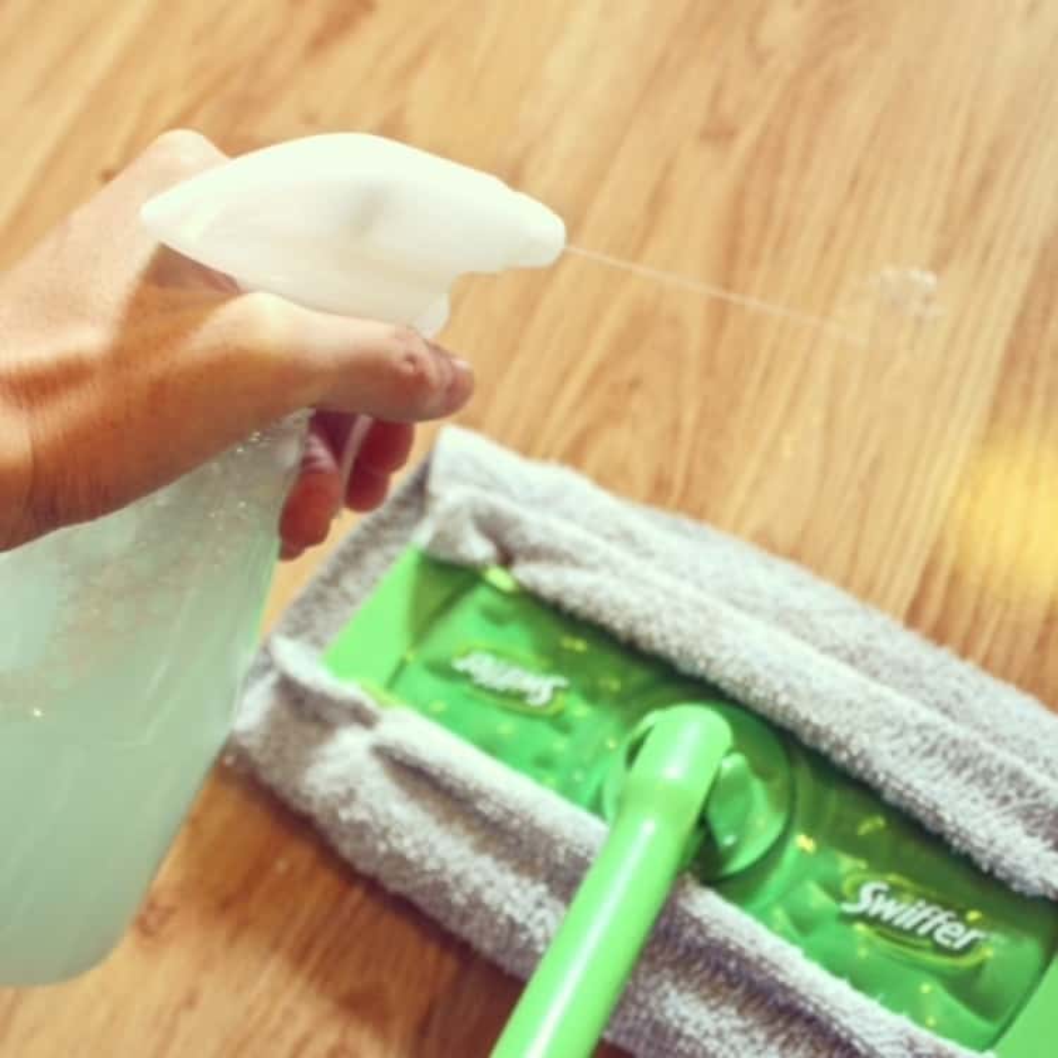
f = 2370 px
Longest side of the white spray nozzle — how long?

10.3 cm

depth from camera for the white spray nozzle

58.0 cm

